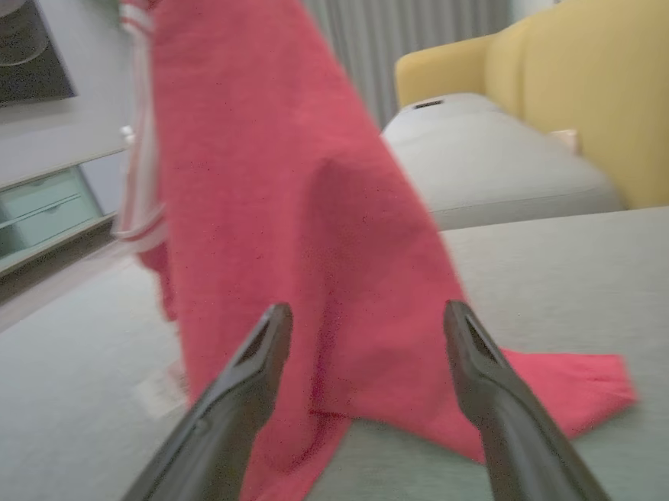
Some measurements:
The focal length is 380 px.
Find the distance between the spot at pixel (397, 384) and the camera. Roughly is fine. I'd estimate 19 cm.
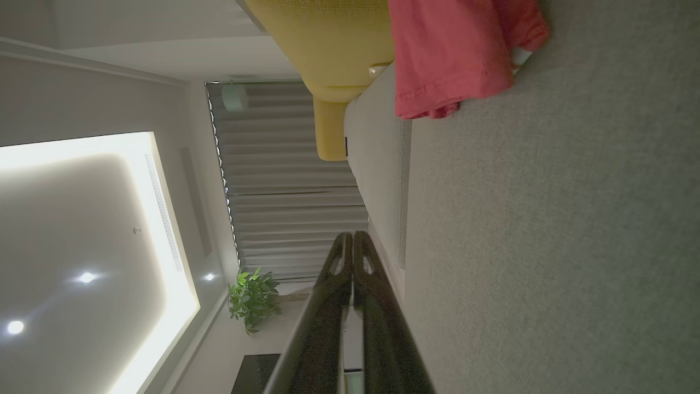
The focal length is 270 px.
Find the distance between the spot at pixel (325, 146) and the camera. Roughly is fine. I'd estimate 294 cm.
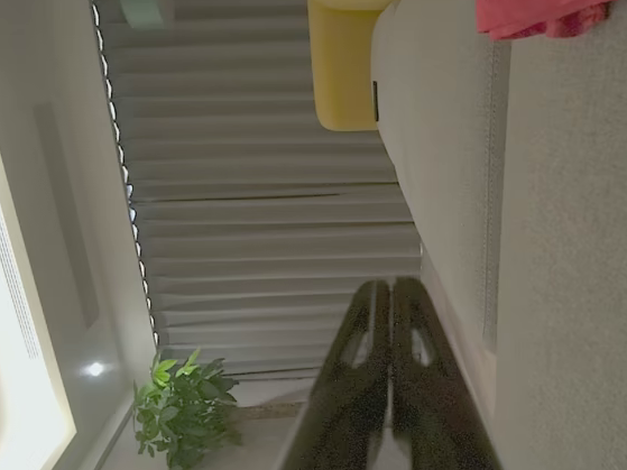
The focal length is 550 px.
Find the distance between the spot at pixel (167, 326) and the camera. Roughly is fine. I'd estimate 453 cm.
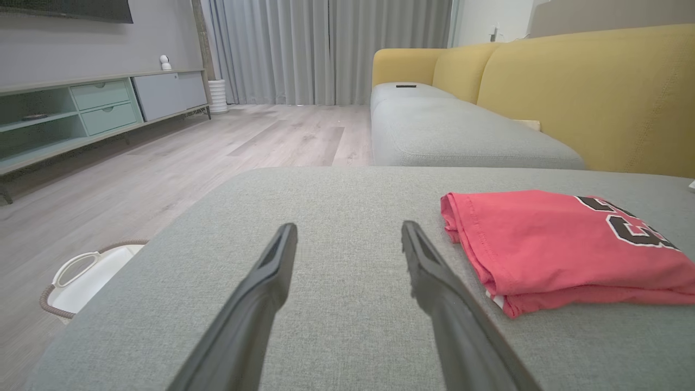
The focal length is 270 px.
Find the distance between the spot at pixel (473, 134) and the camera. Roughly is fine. I'd estimate 80 cm.
